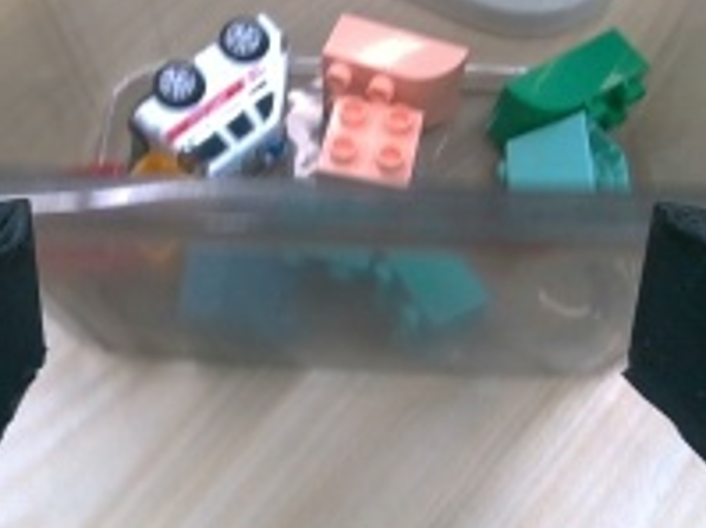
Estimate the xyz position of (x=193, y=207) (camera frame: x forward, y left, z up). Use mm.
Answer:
(133, 28, 10)

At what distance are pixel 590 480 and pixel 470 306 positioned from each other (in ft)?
0.263

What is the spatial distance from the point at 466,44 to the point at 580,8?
0.048 m

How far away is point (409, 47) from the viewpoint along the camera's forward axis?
0.876ft

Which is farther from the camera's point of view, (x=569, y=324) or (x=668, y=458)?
(x=668, y=458)

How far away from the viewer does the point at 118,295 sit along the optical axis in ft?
0.667

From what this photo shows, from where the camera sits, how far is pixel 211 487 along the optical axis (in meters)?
0.237

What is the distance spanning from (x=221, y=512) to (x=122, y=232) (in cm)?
12.8

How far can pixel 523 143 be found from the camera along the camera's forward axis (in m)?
0.274

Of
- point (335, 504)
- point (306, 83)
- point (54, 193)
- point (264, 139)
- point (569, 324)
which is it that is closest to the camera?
point (54, 193)

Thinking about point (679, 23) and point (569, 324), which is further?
point (679, 23)

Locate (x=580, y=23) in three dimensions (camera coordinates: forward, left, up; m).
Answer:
(0.324, -0.093, 0.101)

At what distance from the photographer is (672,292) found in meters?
0.095

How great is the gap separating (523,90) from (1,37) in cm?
17.1

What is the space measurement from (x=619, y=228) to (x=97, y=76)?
22.5 cm

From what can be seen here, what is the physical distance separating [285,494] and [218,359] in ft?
0.156

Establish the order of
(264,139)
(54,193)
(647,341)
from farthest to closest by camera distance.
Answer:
(264,139) → (54,193) → (647,341)

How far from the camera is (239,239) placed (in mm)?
135

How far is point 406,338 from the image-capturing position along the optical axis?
0.735 feet

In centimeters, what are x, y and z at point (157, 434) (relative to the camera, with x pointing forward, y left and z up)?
(24.3, 6.2, -5.4)

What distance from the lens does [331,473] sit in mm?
241

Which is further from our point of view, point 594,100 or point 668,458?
point 594,100

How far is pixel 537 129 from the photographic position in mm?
272
